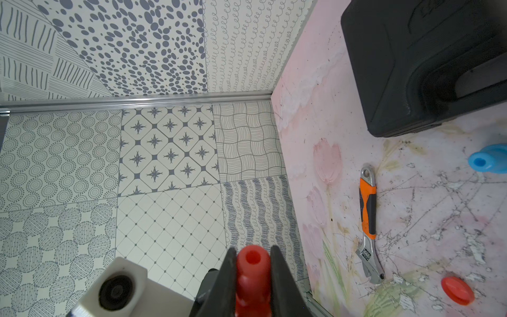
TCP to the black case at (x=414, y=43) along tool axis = 0.146 m
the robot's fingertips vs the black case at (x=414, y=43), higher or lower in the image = lower
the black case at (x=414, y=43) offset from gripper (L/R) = right: 0.164 m
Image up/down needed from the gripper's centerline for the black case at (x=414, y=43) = up
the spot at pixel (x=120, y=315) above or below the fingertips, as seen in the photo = below
